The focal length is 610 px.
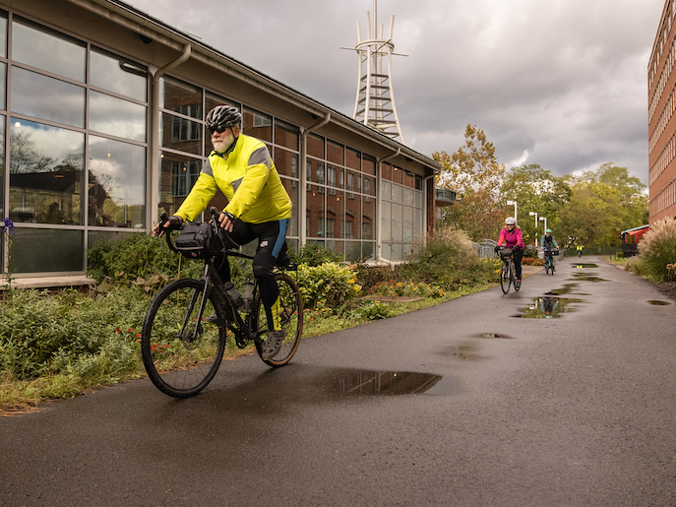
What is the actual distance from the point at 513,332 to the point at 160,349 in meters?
5.27

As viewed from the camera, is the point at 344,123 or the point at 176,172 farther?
the point at 344,123

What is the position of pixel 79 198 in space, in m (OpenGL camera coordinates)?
(-4.13, 0.88, -9.55)

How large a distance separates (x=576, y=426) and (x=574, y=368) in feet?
6.63

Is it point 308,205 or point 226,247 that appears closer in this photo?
point 226,247

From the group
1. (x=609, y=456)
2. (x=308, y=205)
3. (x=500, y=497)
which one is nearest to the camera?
(x=500, y=497)

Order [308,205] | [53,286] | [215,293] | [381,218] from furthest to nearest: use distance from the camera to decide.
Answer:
[381,218] → [308,205] → [53,286] → [215,293]

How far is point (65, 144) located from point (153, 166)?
183 centimetres

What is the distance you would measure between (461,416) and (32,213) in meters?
7.20

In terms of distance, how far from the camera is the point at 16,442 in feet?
11.2

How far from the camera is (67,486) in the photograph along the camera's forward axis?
2825mm

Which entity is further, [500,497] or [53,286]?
[53,286]

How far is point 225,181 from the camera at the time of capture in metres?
4.80

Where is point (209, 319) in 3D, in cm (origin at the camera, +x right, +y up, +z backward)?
(-97, -50, -457)

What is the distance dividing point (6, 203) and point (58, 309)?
3.15 m

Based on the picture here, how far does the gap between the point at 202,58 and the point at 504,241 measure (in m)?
9.06

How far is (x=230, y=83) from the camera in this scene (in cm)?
1327

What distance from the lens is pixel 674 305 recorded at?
12.2m

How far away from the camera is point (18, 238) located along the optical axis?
848cm

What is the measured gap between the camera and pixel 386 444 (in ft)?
11.5

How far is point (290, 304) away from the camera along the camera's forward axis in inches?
224

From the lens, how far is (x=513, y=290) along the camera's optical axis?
16.5 m

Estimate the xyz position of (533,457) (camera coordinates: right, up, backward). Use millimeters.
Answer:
(1054, -1098, -3377)
